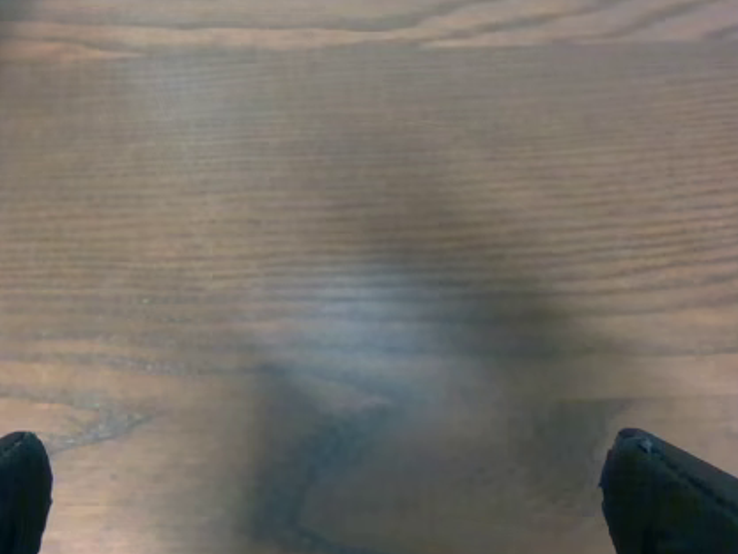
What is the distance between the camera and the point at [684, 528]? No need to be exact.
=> 8 centimeters.
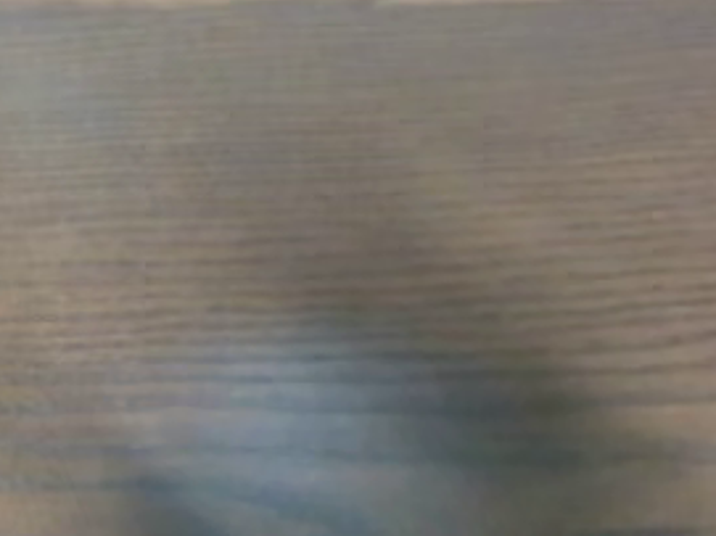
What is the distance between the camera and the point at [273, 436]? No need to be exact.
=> 20 centimeters.
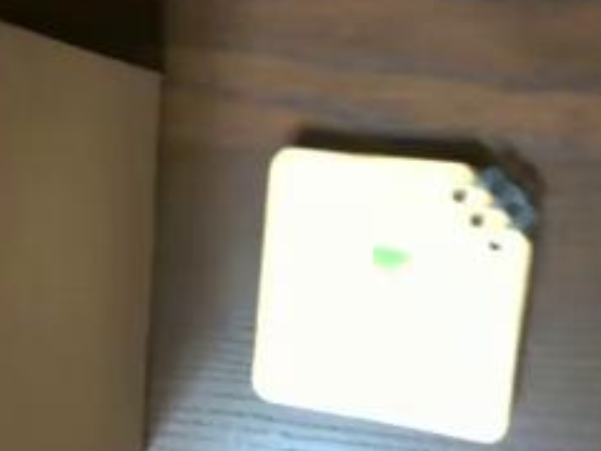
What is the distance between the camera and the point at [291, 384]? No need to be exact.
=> 25 centimeters.
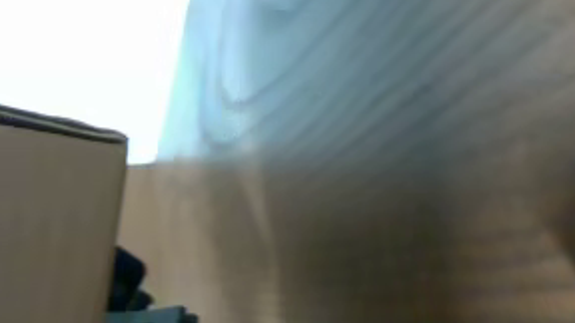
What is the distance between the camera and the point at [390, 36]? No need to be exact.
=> 16 centimeters.
